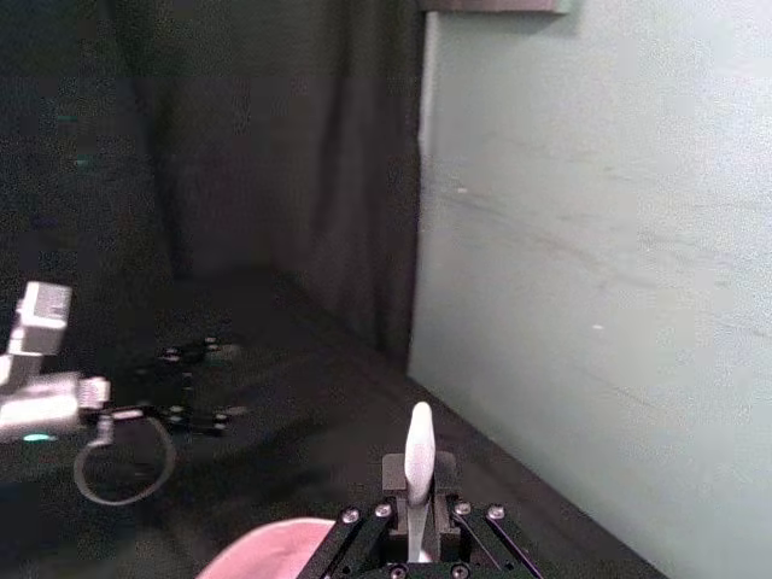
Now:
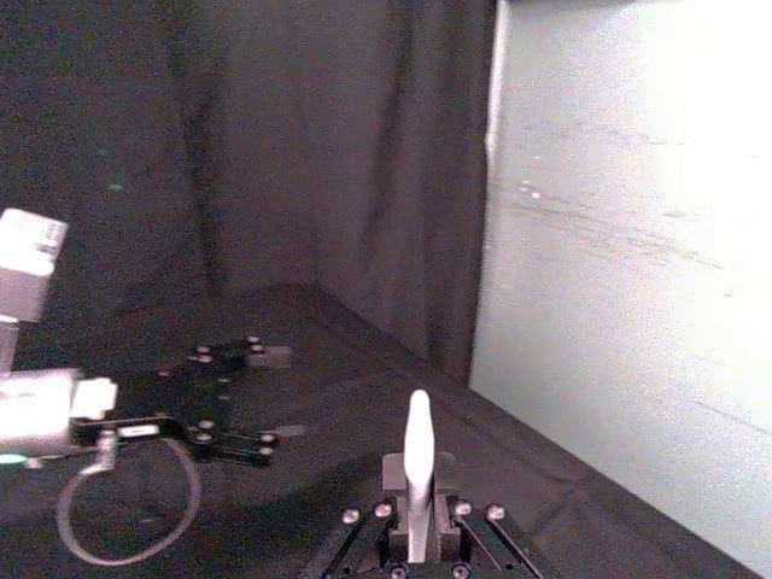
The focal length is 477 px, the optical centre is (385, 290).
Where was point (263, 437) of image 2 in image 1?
[219, 416]
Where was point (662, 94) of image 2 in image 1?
[560, 117]
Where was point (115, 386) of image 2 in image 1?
[108, 383]
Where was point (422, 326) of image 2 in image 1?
[367, 297]
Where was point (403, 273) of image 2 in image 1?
[349, 252]
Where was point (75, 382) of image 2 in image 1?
[78, 381]
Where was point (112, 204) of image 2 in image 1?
[83, 203]
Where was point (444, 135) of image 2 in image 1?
[383, 133]
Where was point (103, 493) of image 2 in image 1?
[102, 456]
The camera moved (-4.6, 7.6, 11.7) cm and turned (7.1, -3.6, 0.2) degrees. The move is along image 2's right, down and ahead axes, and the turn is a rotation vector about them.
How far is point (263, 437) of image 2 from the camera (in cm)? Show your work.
Match in image 1: (219, 416)
Lens distortion: small
Corrected for the turn = (219, 416) rotated by (-7.1, 3.6, -0.2) degrees = (246, 479)
Disparity in y = 479 − 437 = 42 px
Pixels from centre = 479 − 290 = 189 px
Depth = (focal length × move down − pixels from centre × move ahead) ÷ disparity = (477 × 7.6 − 189 × 11.7) ÷ 42 = (3625.2 − 2211.3) ÷ 42 = 1413.9 ÷ 42 = 33.7 cm
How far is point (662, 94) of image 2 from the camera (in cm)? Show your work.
Match in image 1: (560, 117)
Lens distortion: small
Corrected for the turn = (560, 117) rotated by (-7.1, 3.6, -0.2) degrees = (587, 177)
Disparity in y = 177 − 94 = 83 px
Pixels from centre = 177 − 290 = -113 px
Depth = (focal length × move down − pixels from centre × move ahead) ÷ disparity = (477 × 7.6 − (-113) × 11.7) ÷ 83 = (3625.2 − (-1322.1)) ÷ 83 = 4947.3 ÷ 83 = 59.6 cm
